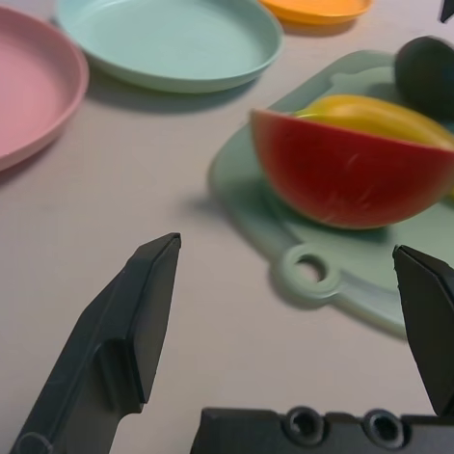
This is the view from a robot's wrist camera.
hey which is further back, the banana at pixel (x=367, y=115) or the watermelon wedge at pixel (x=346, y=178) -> I think the banana.
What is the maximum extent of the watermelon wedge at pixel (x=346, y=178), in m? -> around 0.112 m
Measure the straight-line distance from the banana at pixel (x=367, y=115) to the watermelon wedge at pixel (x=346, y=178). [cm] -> Just about 10.9 cm.
